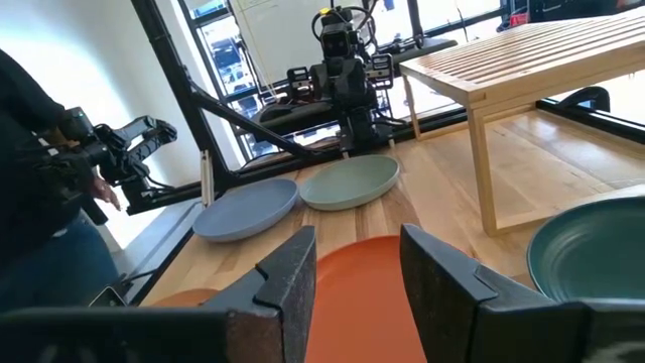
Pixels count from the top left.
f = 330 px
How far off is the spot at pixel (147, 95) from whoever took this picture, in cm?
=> About 264.4 cm
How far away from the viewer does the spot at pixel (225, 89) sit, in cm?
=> About 343.6 cm
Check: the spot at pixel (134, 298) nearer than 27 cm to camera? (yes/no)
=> No
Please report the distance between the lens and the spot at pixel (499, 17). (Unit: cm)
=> About 313.8 cm
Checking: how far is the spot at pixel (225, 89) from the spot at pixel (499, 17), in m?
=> About 2.826 m
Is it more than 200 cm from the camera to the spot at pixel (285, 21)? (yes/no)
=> Yes
